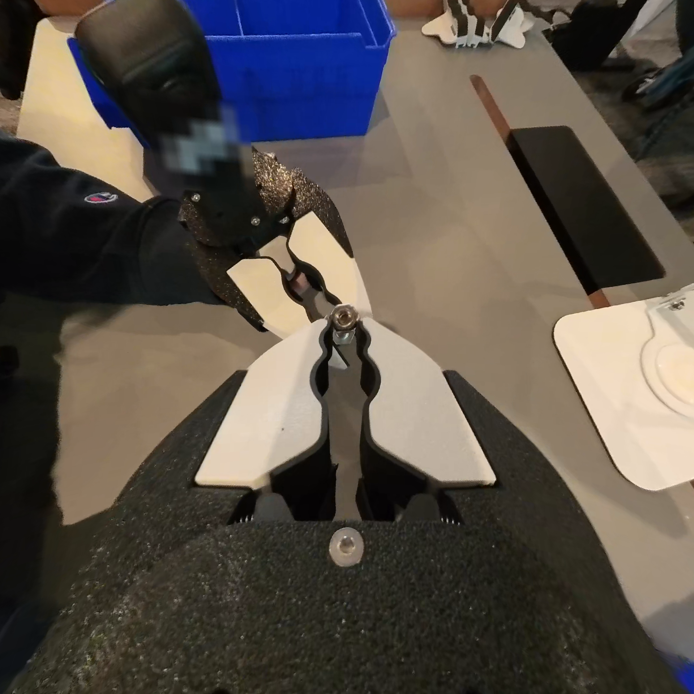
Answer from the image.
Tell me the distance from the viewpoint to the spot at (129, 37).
10.2 cm.
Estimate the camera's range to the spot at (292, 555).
4.7 cm.
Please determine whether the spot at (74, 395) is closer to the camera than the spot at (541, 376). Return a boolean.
True
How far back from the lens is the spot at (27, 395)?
23.5 cm.
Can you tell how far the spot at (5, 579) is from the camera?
19.5 cm.
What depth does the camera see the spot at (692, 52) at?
127.2 cm.
